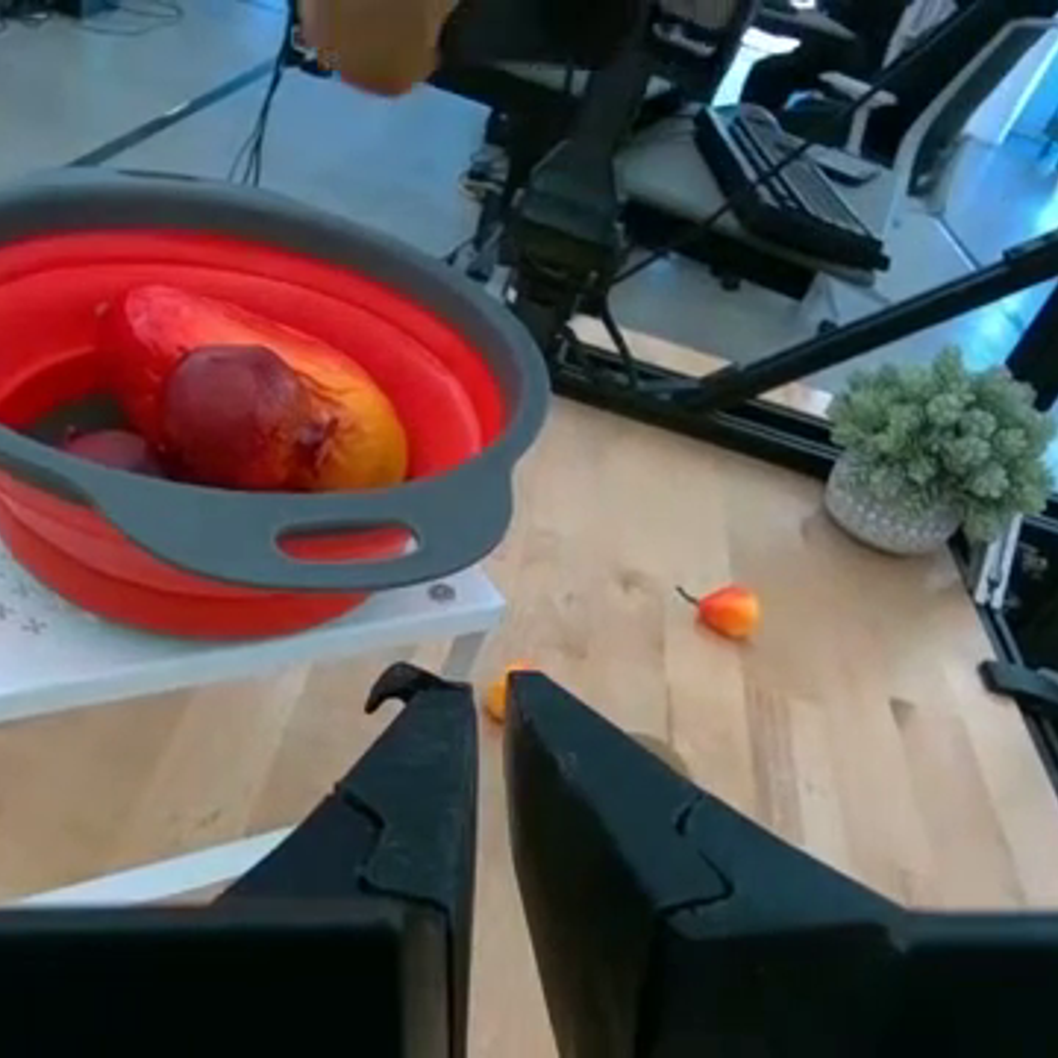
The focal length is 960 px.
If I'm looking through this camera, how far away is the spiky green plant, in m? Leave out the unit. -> 0.619
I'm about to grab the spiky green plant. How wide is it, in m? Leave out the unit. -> 0.096
